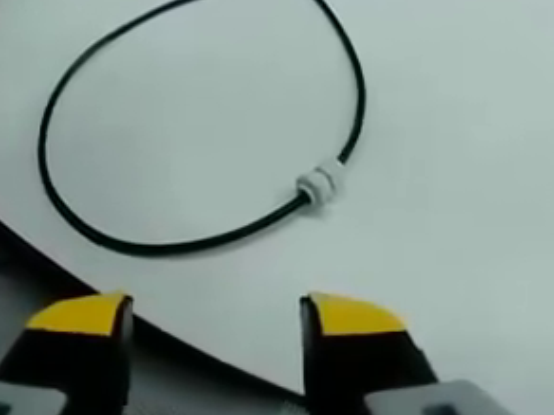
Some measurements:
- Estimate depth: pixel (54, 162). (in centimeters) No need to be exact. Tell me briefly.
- Maybe 27 centimeters.
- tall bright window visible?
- No
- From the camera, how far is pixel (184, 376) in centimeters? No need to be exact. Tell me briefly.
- The camera is 21 centimeters from pixel (184, 376).
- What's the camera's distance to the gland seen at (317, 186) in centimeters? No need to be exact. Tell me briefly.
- 25 centimeters.
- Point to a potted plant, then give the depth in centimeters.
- I can't find the potted plant in this picture.
